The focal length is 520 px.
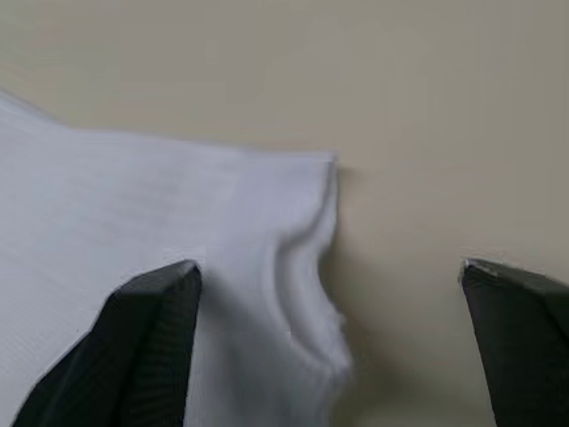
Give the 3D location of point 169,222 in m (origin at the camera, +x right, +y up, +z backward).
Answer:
(-0.027, -0.002, -0.122)

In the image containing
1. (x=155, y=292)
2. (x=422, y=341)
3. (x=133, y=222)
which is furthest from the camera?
(x=133, y=222)

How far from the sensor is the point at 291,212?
0.110m

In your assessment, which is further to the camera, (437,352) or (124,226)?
(124,226)

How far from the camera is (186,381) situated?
84 mm

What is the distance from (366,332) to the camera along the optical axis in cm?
9.9

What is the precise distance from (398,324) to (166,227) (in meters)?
0.057

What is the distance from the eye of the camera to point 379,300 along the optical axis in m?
0.101

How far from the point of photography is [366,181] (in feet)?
0.368

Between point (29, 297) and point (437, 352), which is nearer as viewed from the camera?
point (437, 352)

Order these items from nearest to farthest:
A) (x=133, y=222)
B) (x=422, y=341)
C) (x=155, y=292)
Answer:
(x=155, y=292)
(x=422, y=341)
(x=133, y=222)

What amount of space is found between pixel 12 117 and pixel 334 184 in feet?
0.358

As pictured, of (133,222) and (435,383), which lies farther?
(133,222)

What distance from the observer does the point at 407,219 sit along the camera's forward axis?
107 millimetres

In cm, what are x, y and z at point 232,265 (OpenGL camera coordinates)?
(-1.1, -1.1, -10.7)

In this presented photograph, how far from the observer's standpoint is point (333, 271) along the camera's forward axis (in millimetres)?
105

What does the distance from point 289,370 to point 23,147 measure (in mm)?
108

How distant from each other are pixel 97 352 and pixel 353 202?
0.062 meters

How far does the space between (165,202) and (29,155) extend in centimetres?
5.4

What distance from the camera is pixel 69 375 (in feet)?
0.208

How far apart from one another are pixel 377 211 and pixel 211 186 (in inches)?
1.54

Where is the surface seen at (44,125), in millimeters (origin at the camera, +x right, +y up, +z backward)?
(-71, 26, -155)

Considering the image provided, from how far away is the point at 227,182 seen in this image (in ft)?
0.396
